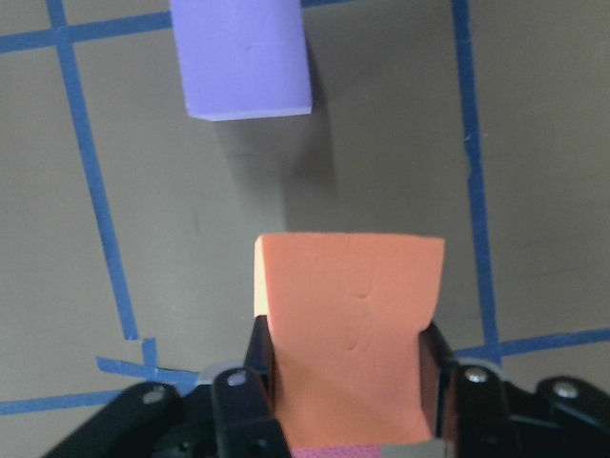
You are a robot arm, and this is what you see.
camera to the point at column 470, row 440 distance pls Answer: approximately 3.1 in
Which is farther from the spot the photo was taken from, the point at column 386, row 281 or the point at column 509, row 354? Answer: the point at column 509, row 354
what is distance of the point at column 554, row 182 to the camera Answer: approximately 11.2 in
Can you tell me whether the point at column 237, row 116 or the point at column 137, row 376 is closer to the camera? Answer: the point at column 237, row 116
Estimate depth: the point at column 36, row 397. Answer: approximately 12.4 in
